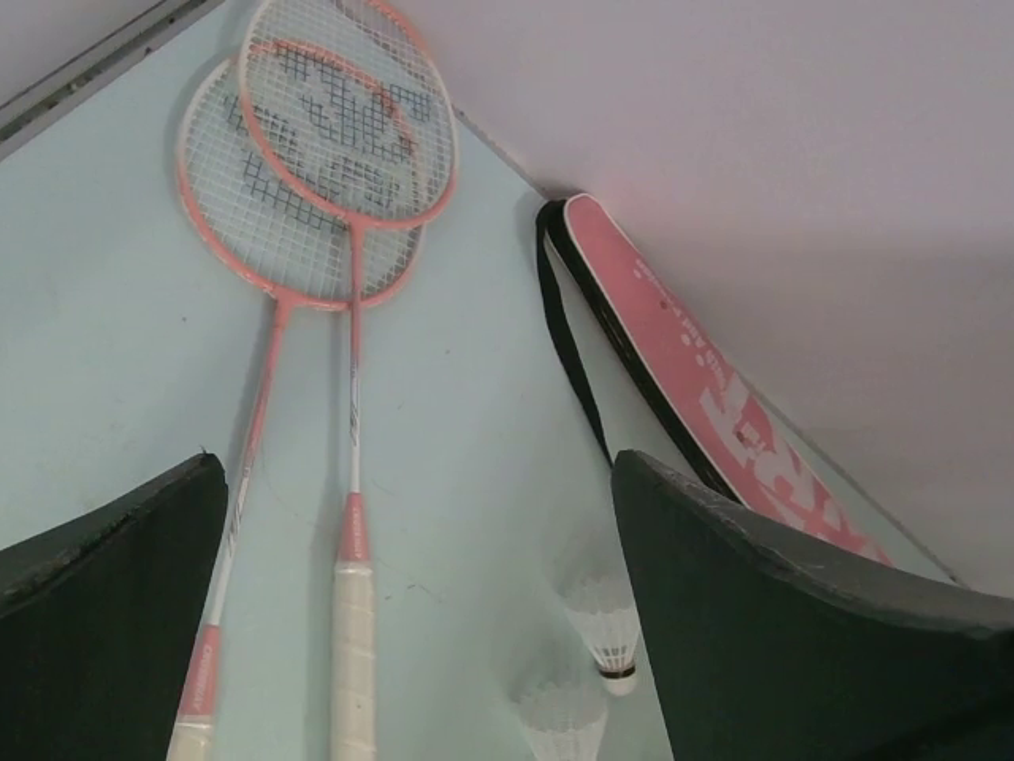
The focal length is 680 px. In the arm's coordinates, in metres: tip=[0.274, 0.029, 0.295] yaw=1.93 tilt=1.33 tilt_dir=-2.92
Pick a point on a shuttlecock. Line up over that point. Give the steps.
Shuttlecock: pixel (564, 709)
Where the gripper would land: (162, 593)
Gap right in the picture ≈ 0.256 m
Gap up in the picture ≈ -0.063 m
Picture right, in the arm's axes = (cos(yaw), sin(yaw)) = (cos(1.93), sin(1.93)) = (-0.352, 0.936)
Picture up, in the arm's axes = (-sin(yaw), cos(yaw)) = (-0.936, -0.352)
Move = gap right × picture right + gap up × picture up = 0.256 × (-0.352, 0.936) + (-0.063) × (-0.936, -0.352) = (-0.031, 0.262) m
New position = tip + move = (0.274, 0.029) + (-0.031, 0.262) = (0.243, 0.291) m
Length of the move = √((-0.031)² + 0.262²) = 0.264 m
Lined up before the move (within 0.02 m)? 0.264 ≥ 0.02, so no
